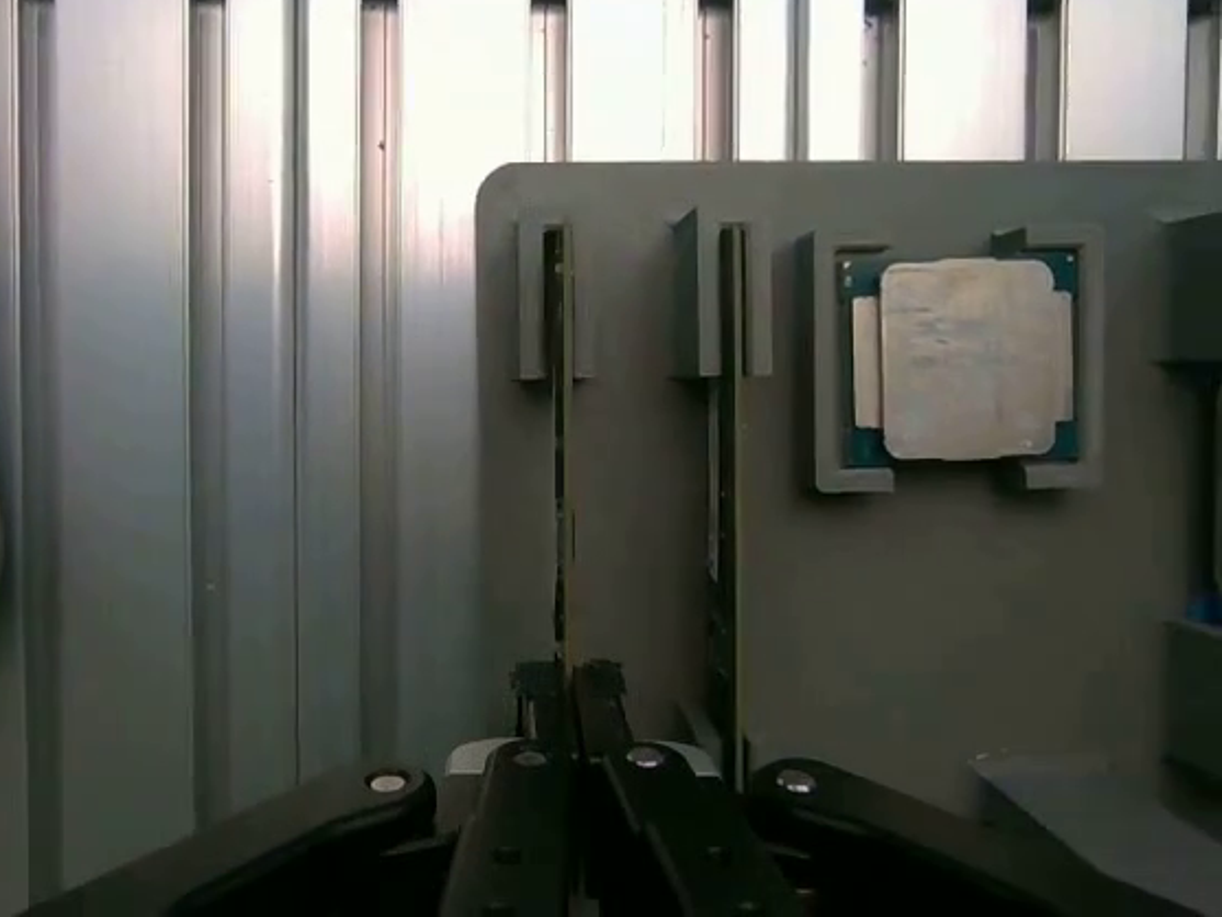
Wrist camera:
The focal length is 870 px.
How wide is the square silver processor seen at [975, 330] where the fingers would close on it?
1.7in.
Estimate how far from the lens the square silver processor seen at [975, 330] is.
7.3in.
